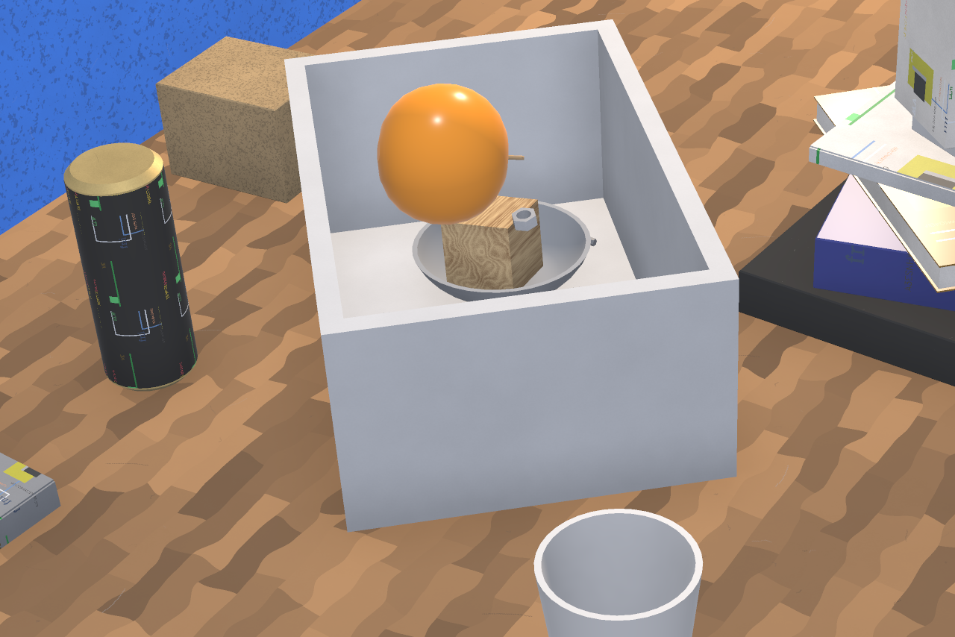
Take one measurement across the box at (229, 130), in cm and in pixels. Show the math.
Actual size ≈ 10.1 cm
Edge pixels: (218, 185), (248, 41)
Apparent size = √((248 − 218)² + (185 − 41)²) = 147 px
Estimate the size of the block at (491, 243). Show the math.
Actual size ≈ 5.8 cm
Edge pixels: (443, 247), (540, 239)
Apparent size = √((540 − 443)² + (247 − 239)²) = 97 px
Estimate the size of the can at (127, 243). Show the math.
Actual size ≈ 14.0 cm
Edge pixels: (108, 144), (157, 390)
Apparent size = √((157 − 108)² + (390 − 144)²) = 251 px
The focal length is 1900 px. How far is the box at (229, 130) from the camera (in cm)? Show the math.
Distance from the camera = focal length × actual size / apparent size = 1900 × 10.1 / 147 = 130.5 cm
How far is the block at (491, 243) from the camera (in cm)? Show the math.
Distance from the camera = focal length × actual size / apparent size = 1900 × 5.8 / 97 = 113.6 cm
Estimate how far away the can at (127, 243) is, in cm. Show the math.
Distance from the camera = focal length × actual size / apparent size = 1900 × 14.0 / 251 = 106.0 cm
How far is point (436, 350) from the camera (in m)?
0.903
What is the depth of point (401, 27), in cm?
144.6
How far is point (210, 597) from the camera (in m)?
0.921
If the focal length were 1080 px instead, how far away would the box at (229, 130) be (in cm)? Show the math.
Distance from the camera = focal length × actual size / apparent size = 1080 × 10.1 / 147 = 74.2 cm
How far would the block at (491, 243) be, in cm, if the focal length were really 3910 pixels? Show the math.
Distance from the camera = focal length × actual size / apparent size = 3910 × 5.8 / 97 = 233.8 cm
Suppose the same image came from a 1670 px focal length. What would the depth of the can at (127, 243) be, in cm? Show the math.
Distance from the camera = focal length × actual size / apparent size = 1670 × 14.0 / 251 = 93.1 cm
